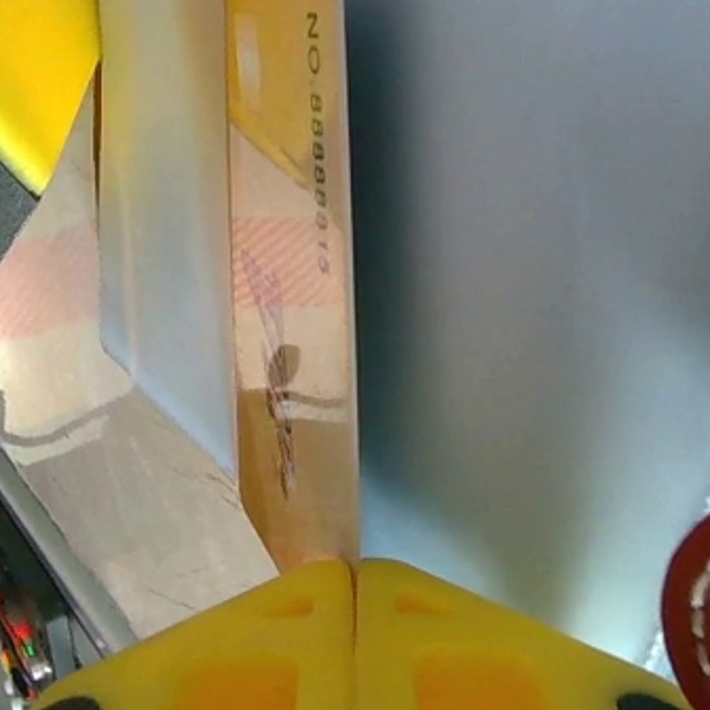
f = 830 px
> The gold credit card at (292, 271), left or right of the fingertips, and how much, in millimetres?
7 mm left
> Looking at this photo, what's the depth of the gold credit card at (292, 271), in millimetres?
92 mm
> In the picture from the camera on the wrist, what's the up/down difference between the gold credit card at (292, 271) and the gripper's direction line, in millimetres?
34 mm up
